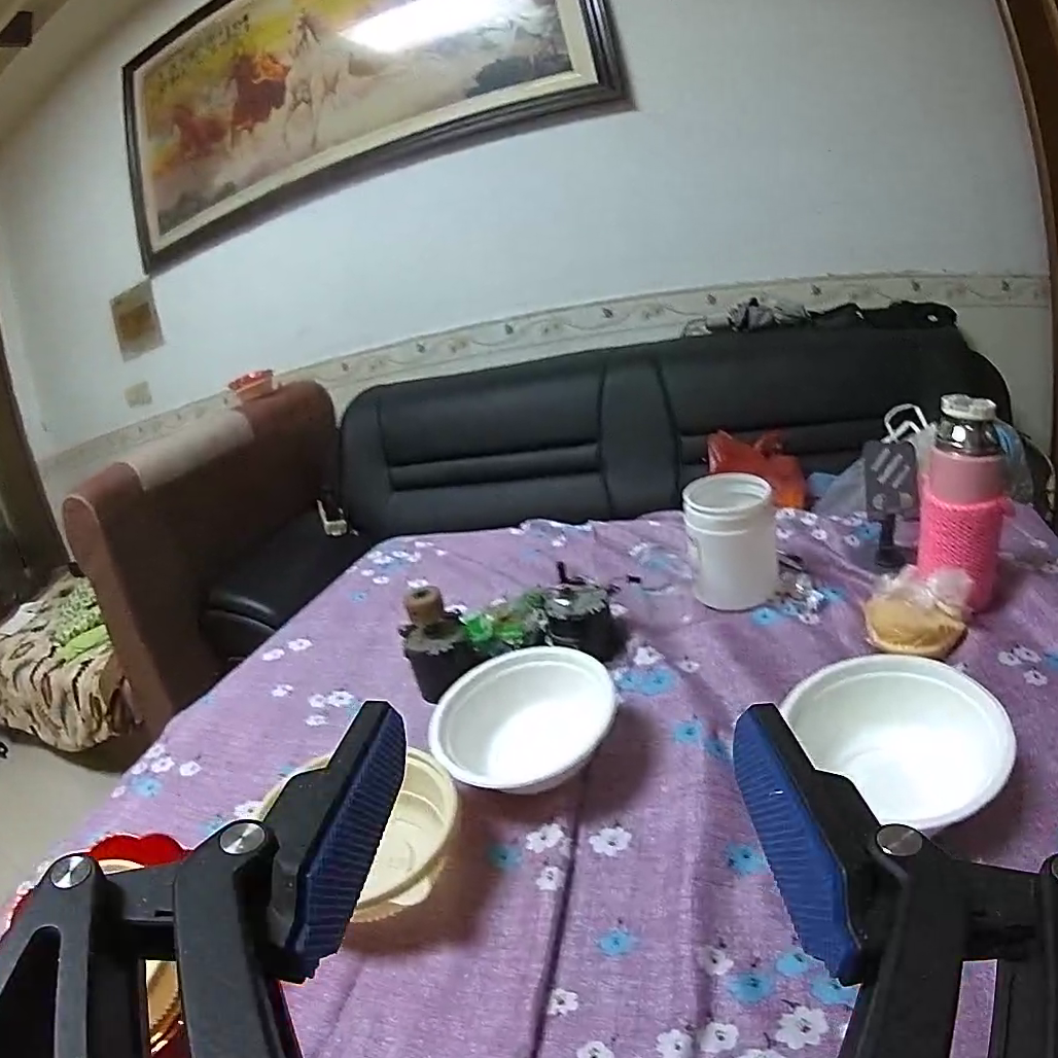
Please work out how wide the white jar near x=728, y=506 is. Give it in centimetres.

Just about 7.9 centimetres.

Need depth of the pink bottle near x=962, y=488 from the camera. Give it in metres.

The pink bottle near x=962, y=488 sits about 0.437 metres away.

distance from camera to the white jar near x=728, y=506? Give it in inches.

Estimated at 21.9 inches.

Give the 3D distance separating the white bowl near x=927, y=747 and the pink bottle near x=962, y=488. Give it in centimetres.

It's about 21.5 centimetres.

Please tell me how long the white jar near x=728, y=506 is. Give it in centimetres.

Around 12.7 centimetres, longest side.

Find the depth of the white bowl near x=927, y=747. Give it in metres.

I'd say 0.352 metres.

